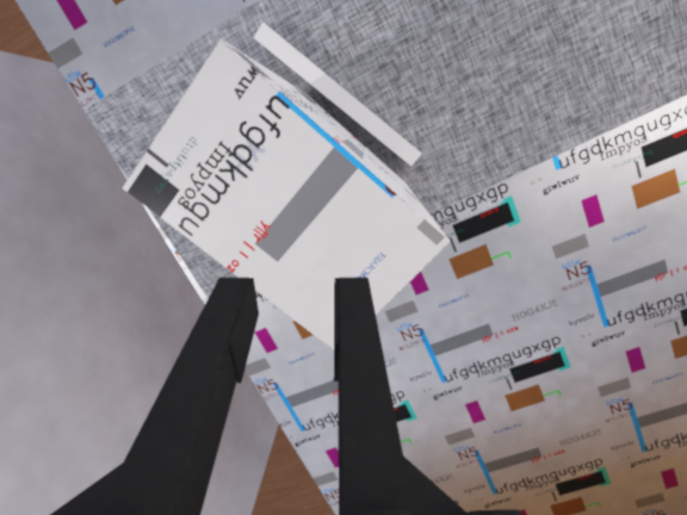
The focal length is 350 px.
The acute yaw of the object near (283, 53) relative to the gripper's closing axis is 37 deg.
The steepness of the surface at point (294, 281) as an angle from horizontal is 0 deg.
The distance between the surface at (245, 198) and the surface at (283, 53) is 178 mm.
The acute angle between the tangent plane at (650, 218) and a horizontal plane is 0 deg.
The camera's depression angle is 70 deg.
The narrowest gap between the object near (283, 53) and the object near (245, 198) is 8 mm.
